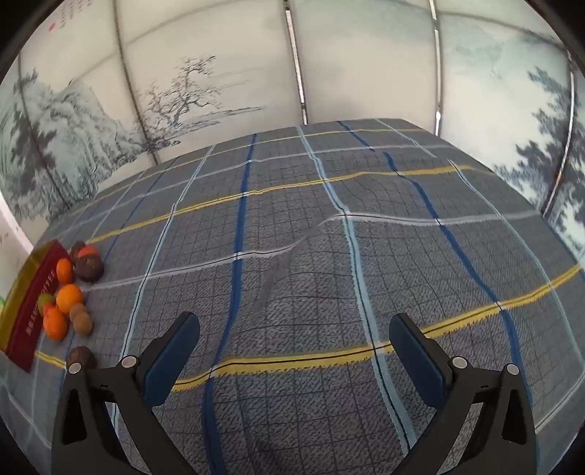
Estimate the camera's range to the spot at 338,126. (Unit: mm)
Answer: 454 mm
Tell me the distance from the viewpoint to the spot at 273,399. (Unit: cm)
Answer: 10.4 cm
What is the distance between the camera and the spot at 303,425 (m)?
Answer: 0.090 m
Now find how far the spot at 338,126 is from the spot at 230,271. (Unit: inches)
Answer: 16.9 in
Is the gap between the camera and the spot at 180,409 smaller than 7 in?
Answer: yes
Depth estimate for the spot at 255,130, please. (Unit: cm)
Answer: 58.5 cm
